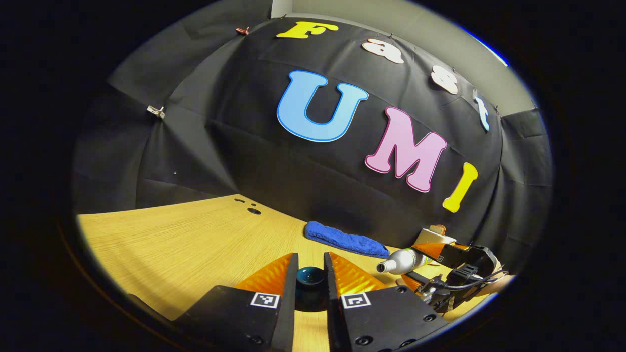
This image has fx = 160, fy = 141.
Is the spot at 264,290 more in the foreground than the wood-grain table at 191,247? Yep.
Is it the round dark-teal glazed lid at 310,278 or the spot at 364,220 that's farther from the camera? The spot at 364,220.
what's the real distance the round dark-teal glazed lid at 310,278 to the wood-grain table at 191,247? 8.7 inches.
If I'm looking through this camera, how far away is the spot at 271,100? 23.3 inches.
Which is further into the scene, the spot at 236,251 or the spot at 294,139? The spot at 294,139.
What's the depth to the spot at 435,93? 23.4 inches.
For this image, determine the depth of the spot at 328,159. 25.1 inches.
